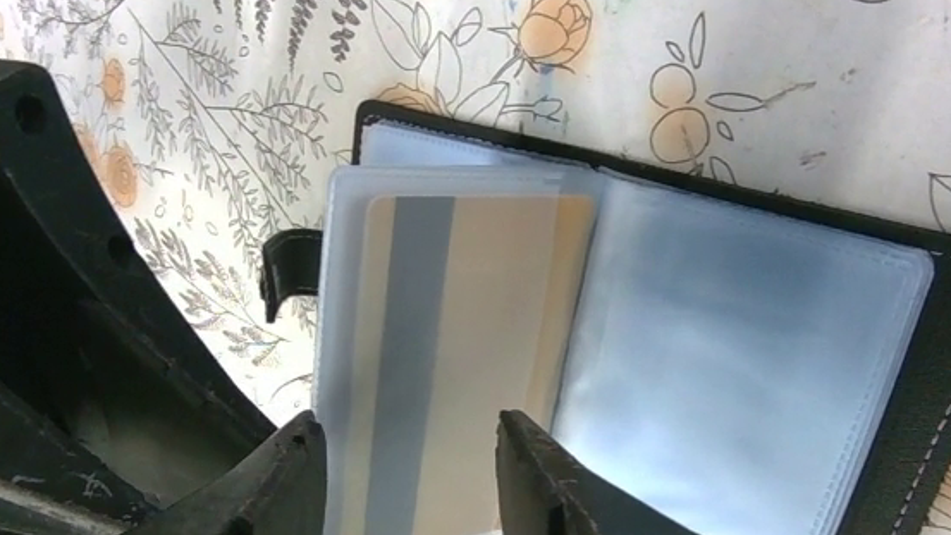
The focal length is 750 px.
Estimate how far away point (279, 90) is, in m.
0.24
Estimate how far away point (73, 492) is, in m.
0.13
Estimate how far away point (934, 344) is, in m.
0.12
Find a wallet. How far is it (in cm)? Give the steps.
Position in the image: (743, 338)
Endpoints: (319, 336), (939, 480)
Apparent span = sqrt((939 - 319)^2 + (480 - 336)^2) = 637 px
True span: about 11.6 cm
Distance from the camera = focal length * true span / apparent span = 750 * 11.6 / 637 = 13.7 cm
